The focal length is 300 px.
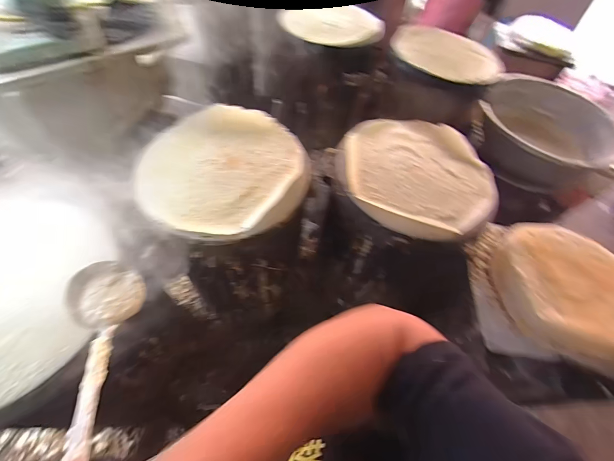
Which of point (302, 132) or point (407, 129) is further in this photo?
point (302, 132)

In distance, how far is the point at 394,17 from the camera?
178.7cm

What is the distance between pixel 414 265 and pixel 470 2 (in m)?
1.195

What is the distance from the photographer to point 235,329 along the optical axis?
1036 mm

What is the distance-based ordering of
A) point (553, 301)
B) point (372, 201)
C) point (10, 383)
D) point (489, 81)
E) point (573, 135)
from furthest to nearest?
1. point (573, 135)
2. point (489, 81)
3. point (553, 301)
4. point (372, 201)
5. point (10, 383)

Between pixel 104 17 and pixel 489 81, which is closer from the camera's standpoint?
pixel 104 17

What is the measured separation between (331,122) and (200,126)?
0.716 metres

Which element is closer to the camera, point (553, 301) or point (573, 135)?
point (553, 301)

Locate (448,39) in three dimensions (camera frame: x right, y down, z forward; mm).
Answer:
(549, -743, 1154)

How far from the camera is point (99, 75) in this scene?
76.2 cm

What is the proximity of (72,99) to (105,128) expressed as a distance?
106 mm

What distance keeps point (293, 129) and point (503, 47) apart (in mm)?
1461

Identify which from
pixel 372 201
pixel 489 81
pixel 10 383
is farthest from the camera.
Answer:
pixel 489 81

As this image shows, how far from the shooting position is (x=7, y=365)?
43.8cm

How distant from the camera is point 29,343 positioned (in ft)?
1.488

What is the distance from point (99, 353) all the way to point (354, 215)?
1.679 ft

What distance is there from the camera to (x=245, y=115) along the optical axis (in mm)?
719

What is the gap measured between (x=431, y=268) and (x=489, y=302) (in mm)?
218

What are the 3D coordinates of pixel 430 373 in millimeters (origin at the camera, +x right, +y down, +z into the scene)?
(90, 104, 217)

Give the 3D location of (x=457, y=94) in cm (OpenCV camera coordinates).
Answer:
(51.6, -46.7, 101.6)

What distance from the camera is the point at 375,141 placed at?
0.754m

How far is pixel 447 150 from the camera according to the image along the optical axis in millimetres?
757

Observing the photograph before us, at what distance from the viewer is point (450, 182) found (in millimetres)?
695
